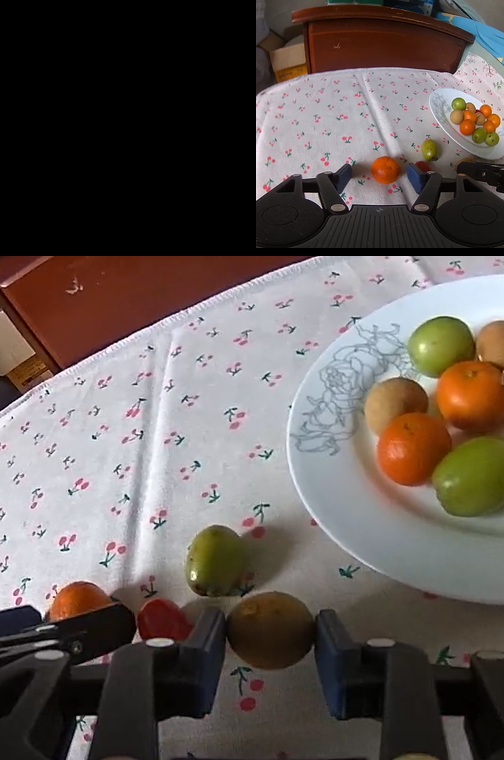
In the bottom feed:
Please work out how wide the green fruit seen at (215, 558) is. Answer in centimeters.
around 2.5 centimeters
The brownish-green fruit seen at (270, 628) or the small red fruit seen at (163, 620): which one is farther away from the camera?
the small red fruit
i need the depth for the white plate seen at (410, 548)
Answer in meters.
around 0.177 meters
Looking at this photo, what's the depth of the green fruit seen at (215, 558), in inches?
around 8.0 inches
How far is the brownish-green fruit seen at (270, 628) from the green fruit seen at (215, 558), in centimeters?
around 7.6 centimeters
